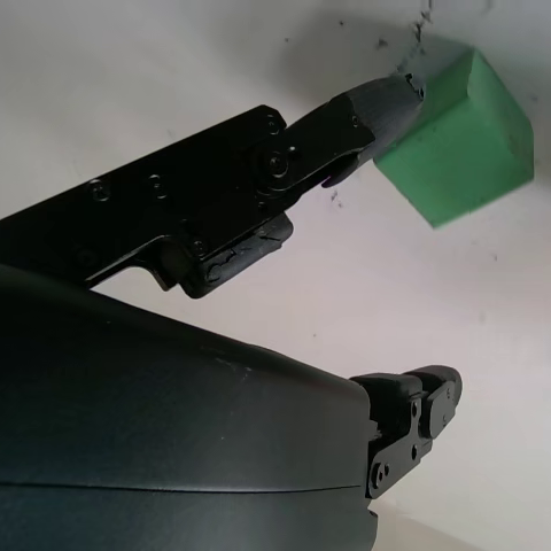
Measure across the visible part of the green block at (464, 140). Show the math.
Actual span ≈ 6.5 cm
Edges: (398, 188), (517, 103)
Span in pixels = sqrt((517 - 398)^2 + (188 - 103)^2) = 146 px
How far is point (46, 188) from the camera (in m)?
0.364
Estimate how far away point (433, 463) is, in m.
0.487
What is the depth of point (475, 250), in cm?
27.0
